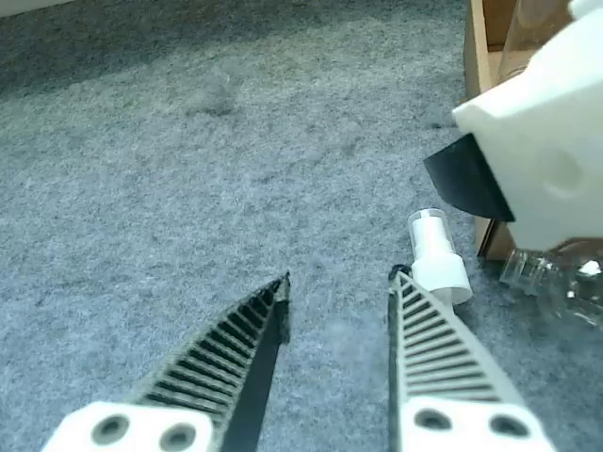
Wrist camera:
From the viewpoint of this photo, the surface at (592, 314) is 17 cm away.
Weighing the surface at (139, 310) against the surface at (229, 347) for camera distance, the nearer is the surface at (229, 347).
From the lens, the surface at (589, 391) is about 16 cm away.
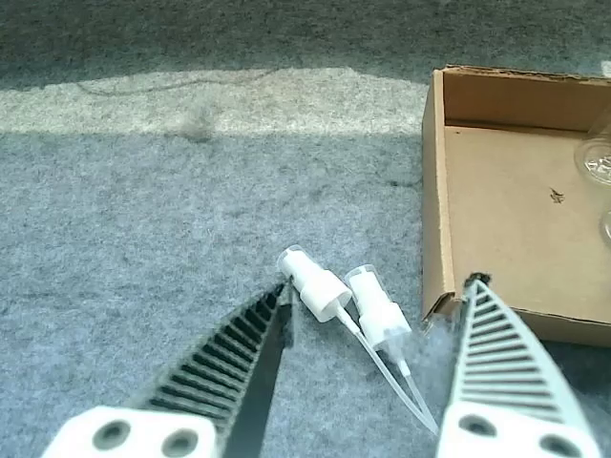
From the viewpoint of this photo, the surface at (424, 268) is 24 cm away.
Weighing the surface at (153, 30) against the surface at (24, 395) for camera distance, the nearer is the surface at (24, 395).
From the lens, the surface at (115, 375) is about 22 cm away.
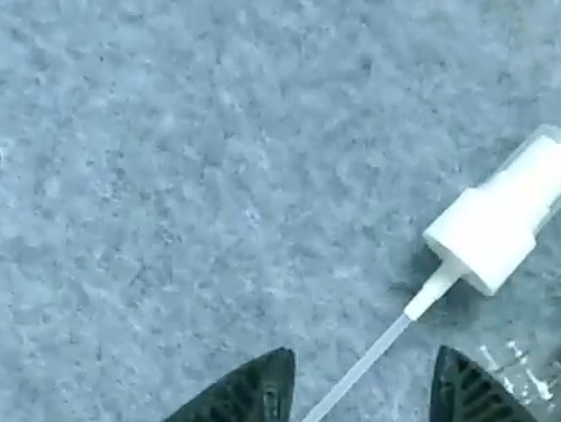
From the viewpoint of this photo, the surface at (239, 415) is 10 cm away.
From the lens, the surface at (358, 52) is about 17 cm away.
